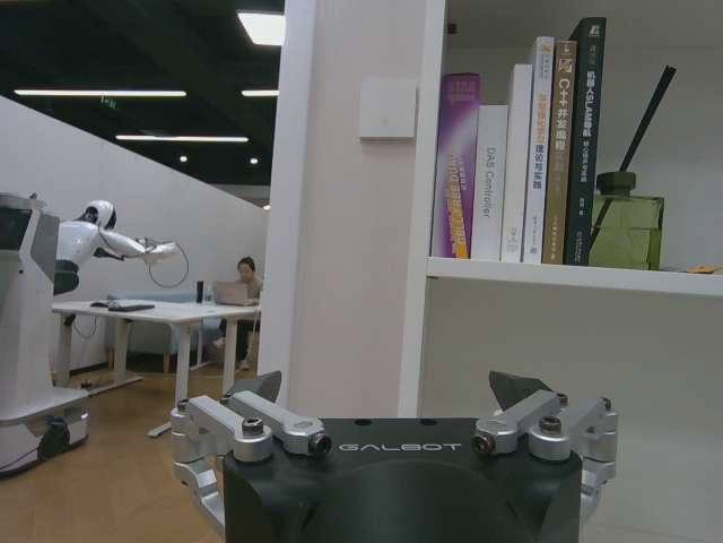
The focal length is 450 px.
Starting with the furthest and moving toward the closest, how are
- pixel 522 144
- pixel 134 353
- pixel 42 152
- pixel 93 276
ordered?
pixel 134 353
pixel 93 276
pixel 42 152
pixel 522 144

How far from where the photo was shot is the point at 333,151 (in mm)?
692

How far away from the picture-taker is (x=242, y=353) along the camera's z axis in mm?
4460

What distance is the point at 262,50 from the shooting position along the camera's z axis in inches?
206.06

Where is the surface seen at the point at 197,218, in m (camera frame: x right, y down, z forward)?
(-1.880, -0.670, 5.152)

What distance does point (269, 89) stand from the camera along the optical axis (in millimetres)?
5486

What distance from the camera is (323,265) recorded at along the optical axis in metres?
0.69

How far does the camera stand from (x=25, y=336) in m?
2.07

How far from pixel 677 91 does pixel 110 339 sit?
14.106 ft

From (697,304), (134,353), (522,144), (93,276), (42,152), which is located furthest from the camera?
(134,353)

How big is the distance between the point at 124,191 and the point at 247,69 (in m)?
2.39

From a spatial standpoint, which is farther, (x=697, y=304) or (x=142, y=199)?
(x=142, y=199)

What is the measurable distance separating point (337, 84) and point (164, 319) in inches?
95.84

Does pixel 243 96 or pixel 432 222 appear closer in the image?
pixel 432 222

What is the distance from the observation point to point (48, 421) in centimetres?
219.2

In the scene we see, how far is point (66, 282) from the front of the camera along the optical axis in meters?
2.30

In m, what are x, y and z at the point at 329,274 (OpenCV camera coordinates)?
(-0.047, -0.004, 0.689)

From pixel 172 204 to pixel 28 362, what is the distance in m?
2.94

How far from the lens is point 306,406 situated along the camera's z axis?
69.6 cm

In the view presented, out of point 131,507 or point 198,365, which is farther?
point 198,365

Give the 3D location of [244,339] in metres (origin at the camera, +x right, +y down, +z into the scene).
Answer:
(-1.156, 0.632, 4.475)

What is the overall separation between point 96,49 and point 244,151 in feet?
6.57

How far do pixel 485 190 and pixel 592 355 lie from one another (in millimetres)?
312
